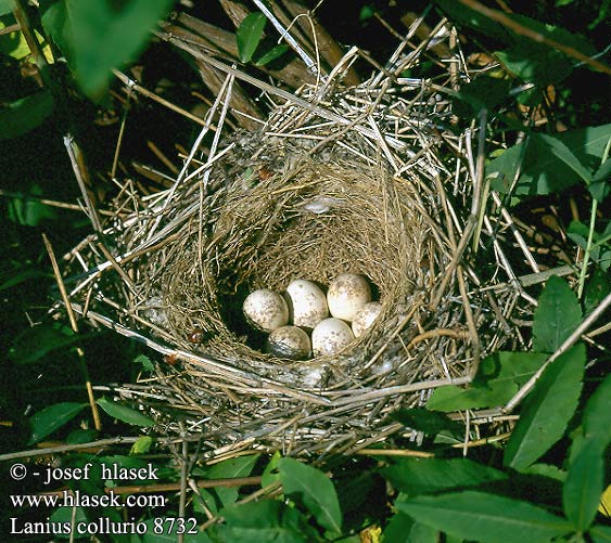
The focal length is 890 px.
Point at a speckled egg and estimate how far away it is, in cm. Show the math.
Location: (266, 310)
Edges: (245, 299), (288, 321)
Span in pixels = sqrt((288 - 245)^2 + (321 - 299)^2) = 48 px
Actual span: about 2.2 cm
Depth = focal length * actual span / span in pixels = 890 * 2.2 / 48 = 40.8 cm
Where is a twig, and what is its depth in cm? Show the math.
Location: (75, 330)
Edges: (45, 234), (101, 427)
Span in pixels = sqrt((101 - 45)^2 + (427 - 234)^2) = 201 px
Actual span: about 7.6 cm
Depth = focal length * actual span / span in pixels = 890 * 7.6 / 201 = 33.7 cm
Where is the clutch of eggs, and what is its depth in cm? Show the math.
Location: (313, 315)
Edges: (251, 324), (381, 306)
Span in pixels = sqrt((381 - 251)^2 + (324 - 306)^2) = 131 px
Actual span: about 6.1 cm
Depth = focal length * actual span / span in pixels = 890 * 6.1 / 131 = 41.4 cm
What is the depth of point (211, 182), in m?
0.378
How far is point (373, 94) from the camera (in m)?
0.358
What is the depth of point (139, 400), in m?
0.343
